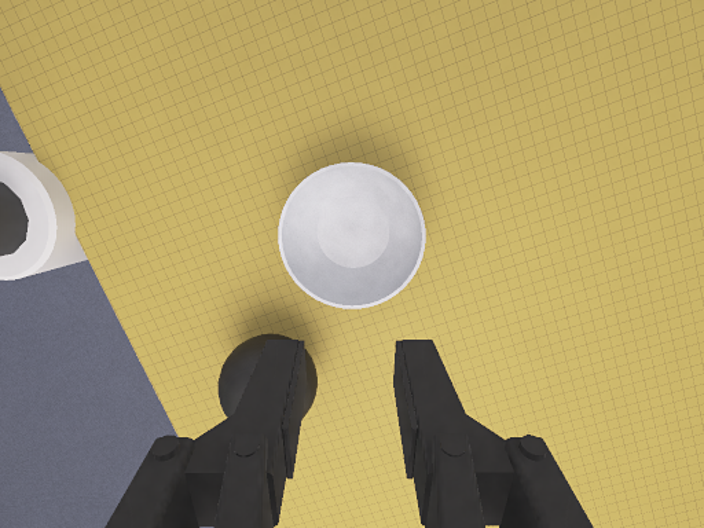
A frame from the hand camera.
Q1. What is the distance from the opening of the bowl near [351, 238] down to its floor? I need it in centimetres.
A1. Roughly 2.9 centimetres

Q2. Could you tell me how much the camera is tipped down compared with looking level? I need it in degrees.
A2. Roughly 78°

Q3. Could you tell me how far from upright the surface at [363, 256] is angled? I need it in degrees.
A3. Roughly 90°

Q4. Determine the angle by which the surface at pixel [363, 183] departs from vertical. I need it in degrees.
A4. Roughly 39°

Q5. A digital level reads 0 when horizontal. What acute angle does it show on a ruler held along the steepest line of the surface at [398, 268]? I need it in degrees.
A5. Roughly 57°

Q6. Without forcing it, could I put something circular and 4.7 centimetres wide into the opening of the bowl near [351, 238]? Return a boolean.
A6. True

